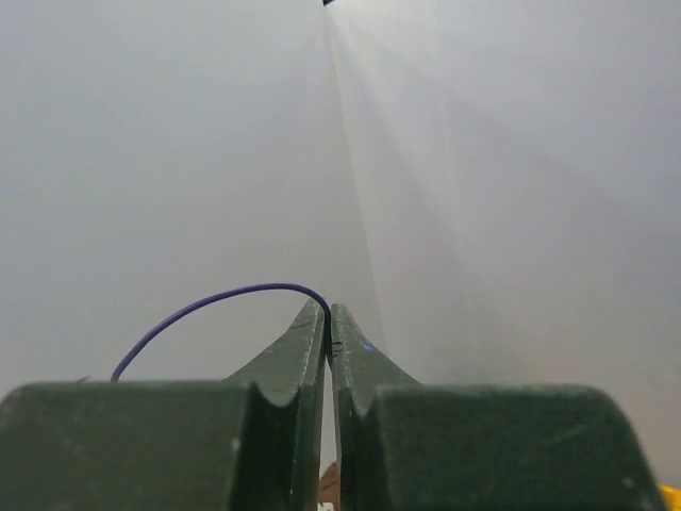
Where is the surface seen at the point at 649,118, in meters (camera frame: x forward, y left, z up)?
(0.572, -0.441, 0.195)

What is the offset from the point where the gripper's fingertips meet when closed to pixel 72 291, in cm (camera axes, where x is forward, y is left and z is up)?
(42.9, 36.1, -2.6)

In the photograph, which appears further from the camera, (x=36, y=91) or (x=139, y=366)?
(x=139, y=366)

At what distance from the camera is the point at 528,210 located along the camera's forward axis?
719 mm

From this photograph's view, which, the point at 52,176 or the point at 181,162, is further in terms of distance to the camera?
the point at 181,162

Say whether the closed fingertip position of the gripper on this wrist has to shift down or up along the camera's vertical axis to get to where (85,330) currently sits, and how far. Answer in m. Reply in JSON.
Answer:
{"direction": "down", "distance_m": 0.083}

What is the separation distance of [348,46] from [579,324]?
0.70 metres

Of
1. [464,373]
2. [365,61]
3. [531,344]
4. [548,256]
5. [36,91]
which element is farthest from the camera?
[464,373]

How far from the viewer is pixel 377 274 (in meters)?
1.01

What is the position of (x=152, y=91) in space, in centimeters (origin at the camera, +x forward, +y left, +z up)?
(65.1, 28.2, 26.5)

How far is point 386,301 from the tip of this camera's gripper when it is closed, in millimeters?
876

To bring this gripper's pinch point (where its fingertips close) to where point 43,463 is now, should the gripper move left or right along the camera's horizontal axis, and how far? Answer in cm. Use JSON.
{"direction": "left", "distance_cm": 1.9}

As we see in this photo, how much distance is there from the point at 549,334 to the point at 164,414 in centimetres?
84.6

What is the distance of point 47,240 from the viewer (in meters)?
0.56

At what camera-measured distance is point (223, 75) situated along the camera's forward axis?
0.73 meters

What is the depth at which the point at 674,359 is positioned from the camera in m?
0.64

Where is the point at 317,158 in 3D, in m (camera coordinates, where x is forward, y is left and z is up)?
(0.890, 0.031, 0.215)

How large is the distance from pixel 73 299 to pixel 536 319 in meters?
0.77

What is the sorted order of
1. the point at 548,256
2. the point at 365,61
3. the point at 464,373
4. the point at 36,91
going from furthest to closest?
1. the point at 464,373
2. the point at 365,61
3. the point at 548,256
4. the point at 36,91

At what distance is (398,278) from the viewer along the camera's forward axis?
965 mm

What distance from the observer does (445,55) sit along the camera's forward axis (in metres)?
0.74

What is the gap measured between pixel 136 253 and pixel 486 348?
2.248 feet

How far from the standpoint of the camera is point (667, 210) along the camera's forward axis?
1.929 ft

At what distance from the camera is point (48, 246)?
55.7cm

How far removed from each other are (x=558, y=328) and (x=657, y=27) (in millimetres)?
475

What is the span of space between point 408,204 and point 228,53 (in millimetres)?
452

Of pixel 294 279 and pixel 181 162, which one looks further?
pixel 294 279
